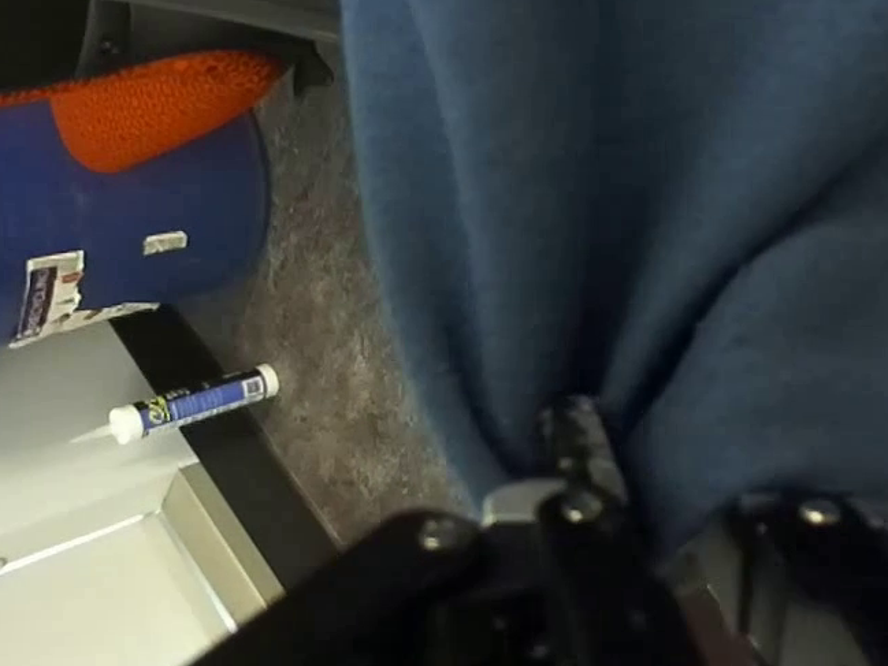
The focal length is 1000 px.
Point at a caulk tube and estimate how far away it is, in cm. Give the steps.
Location: (181, 406)
Opposite edges: (110, 429), (277, 377)
Span in pixels = √((277 − 110)² + (429 − 377)²) = 175 px
Physical span ≈ 30.0 cm
Depth = focal length × physical span / span in pixels = 1000 × 30.0 / 175 = 171.4 cm
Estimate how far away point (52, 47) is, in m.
0.810
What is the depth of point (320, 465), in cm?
177.3
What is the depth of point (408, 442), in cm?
159.6
